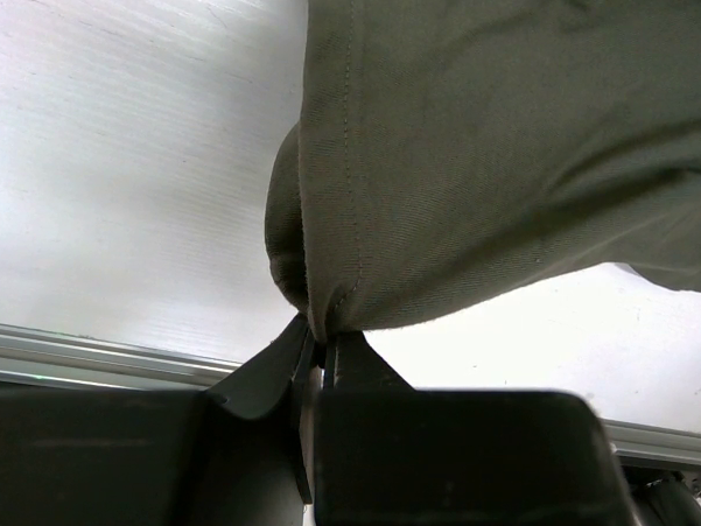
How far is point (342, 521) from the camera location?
0.028 meters

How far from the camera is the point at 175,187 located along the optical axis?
0.719ft

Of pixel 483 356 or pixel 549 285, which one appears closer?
pixel 549 285

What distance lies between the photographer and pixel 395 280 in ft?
0.686

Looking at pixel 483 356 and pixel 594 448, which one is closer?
pixel 594 448

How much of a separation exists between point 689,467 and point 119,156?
0.607m

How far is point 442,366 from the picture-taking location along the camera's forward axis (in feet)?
1.104

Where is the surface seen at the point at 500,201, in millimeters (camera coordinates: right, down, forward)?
(76, -31, 230)

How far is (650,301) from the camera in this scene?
1.055 feet

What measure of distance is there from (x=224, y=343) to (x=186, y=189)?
11.1 centimetres

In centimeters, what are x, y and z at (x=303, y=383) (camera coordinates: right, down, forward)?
(-0.8, 2.2, 8.3)

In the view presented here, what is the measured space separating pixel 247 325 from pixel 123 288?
0.075 m

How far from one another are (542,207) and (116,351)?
26.4cm

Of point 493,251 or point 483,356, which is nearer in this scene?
point 493,251

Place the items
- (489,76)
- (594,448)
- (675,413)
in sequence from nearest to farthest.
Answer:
(594,448) → (489,76) → (675,413)

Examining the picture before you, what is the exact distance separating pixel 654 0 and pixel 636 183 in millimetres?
87

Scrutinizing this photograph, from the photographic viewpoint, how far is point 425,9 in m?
0.180

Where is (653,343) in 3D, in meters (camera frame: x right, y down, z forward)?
(0.235, 0.062, 0.355)

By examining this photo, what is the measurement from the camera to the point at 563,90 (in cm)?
20.9

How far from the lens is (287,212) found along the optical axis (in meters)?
0.164

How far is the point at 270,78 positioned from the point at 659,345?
0.352 metres

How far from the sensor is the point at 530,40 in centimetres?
19.5

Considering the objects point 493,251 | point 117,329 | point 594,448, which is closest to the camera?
point 594,448
